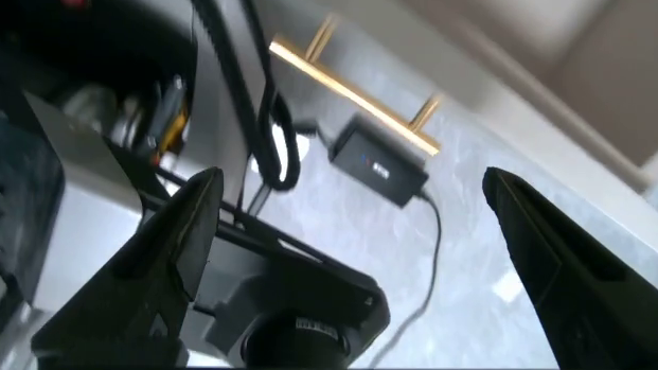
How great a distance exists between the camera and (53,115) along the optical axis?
249 millimetres

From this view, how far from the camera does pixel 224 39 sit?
39.4 centimetres

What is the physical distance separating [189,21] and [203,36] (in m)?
0.024

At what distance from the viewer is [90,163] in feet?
0.766

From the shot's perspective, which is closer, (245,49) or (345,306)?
(345,306)

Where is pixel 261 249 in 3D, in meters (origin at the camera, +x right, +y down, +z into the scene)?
(-0.051, 0.049, 0.262)

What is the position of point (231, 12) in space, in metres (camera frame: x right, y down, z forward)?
(-0.110, -0.196, 0.390)

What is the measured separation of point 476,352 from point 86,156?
1.251 m

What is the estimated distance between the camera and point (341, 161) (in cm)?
72.0

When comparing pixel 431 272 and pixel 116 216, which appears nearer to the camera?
pixel 116 216

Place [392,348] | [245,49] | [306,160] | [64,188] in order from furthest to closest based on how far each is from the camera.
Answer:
[392,348] → [306,160] → [245,49] → [64,188]

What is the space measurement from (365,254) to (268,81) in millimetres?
567

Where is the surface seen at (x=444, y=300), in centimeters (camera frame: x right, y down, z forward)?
(33.4, 33.3, 99.0)

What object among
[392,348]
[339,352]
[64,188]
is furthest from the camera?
[392,348]

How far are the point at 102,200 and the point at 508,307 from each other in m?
1.100

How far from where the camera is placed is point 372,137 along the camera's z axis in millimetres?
710

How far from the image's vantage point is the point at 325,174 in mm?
764

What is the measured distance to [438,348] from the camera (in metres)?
1.116

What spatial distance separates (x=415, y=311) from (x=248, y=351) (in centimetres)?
82.3

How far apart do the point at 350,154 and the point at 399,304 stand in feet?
1.697

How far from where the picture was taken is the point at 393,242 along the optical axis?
86.9 cm

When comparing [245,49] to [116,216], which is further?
[245,49]

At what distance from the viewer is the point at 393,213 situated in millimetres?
826
